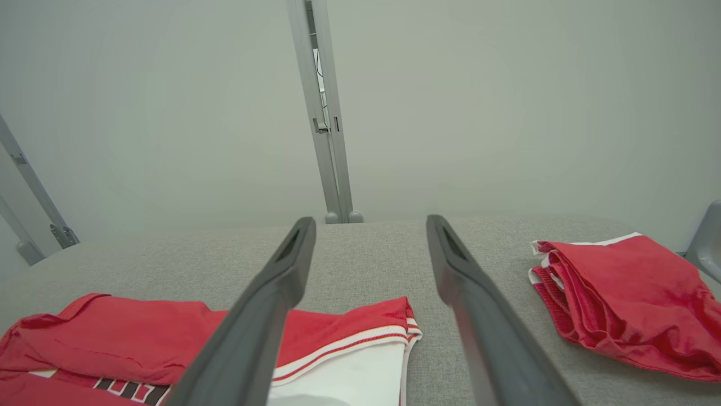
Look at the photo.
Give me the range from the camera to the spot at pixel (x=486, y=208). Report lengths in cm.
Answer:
73.5cm.
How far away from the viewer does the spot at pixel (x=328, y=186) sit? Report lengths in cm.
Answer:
76.4cm.
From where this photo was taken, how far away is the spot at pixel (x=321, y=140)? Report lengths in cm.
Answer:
70.7cm.
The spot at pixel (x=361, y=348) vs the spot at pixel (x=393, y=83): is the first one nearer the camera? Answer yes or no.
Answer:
Yes.
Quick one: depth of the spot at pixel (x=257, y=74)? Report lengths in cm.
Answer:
65.1cm.
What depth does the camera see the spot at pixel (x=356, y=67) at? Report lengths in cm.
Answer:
62.0cm.
